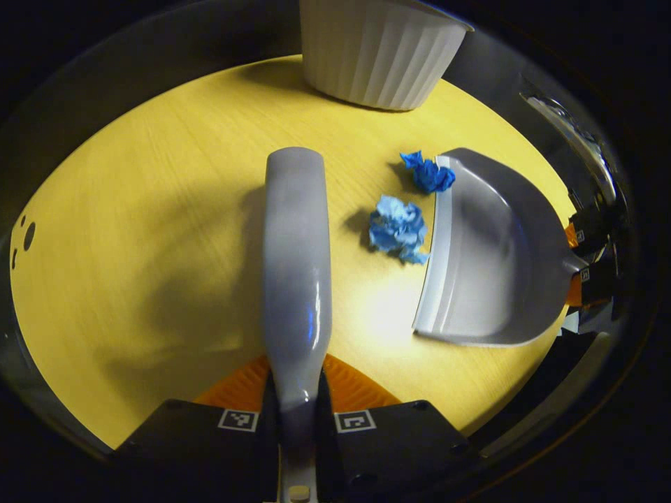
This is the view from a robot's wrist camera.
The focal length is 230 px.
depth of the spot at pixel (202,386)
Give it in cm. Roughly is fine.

Maybe 11 cm.

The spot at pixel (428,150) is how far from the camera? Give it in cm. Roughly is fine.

Somewhere near 22 cm.

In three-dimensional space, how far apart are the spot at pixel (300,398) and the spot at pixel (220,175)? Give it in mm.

They're about 190 mm apart.

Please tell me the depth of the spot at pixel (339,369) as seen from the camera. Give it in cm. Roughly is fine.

The spot at pixel (339,369) sits about 11 cm away.

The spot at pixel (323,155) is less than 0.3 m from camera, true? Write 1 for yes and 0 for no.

1

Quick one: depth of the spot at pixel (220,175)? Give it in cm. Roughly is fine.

16 cm.

